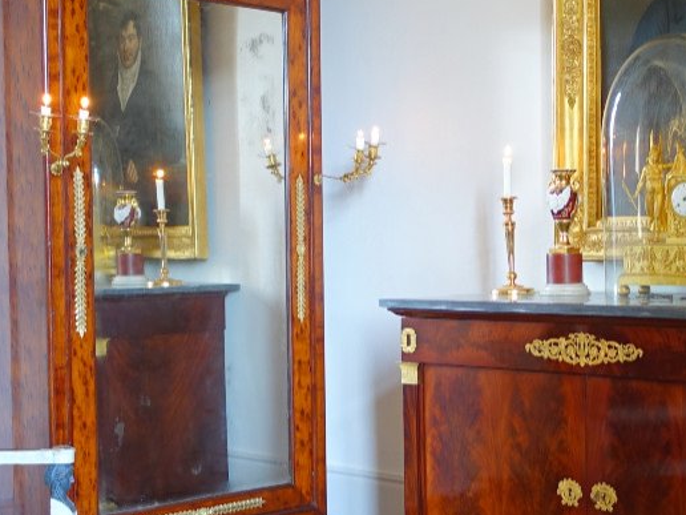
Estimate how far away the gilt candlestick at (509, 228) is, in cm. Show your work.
Edges: (501, 196), (521, 298)
Real size: about 30.8 cm
Size in pixels = sqrt((521 - 501)^2 + (298 - 196)^2) = 104 px
Focal length: about 1350 px
Depth = focal length * real size / size in pixels = 1350 * 30.8 / 104 = 399.8 cm
